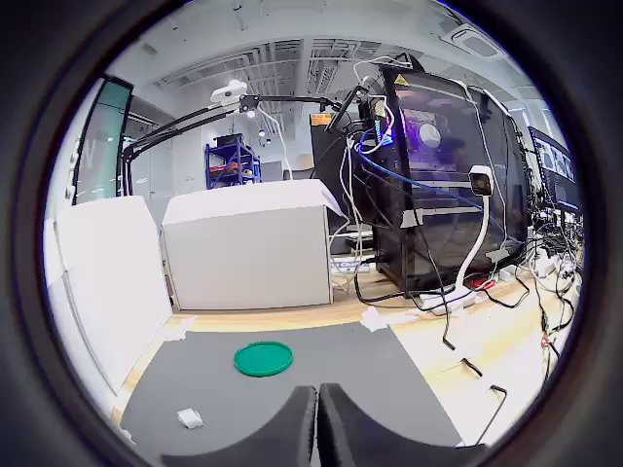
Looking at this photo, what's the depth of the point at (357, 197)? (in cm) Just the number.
64.4
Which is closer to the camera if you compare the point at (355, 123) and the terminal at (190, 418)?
terminal at (190, 418)
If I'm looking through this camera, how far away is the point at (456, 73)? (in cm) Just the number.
263.8
